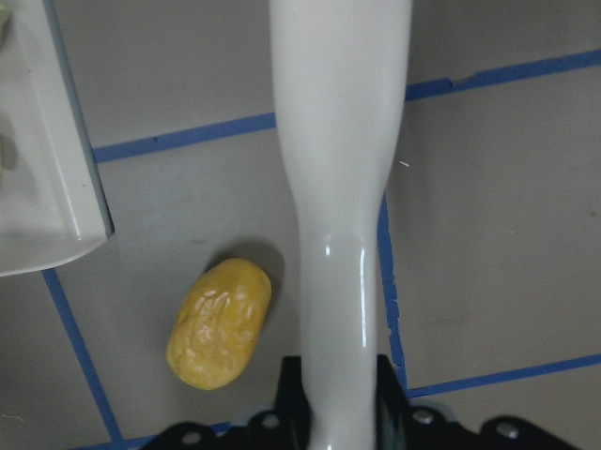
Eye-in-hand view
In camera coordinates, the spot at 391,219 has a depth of 0.31m.
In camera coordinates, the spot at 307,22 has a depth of 0.11m.
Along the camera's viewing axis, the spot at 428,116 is 0.28m out.
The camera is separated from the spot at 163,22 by 0.26m.
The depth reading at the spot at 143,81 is 0.27m.
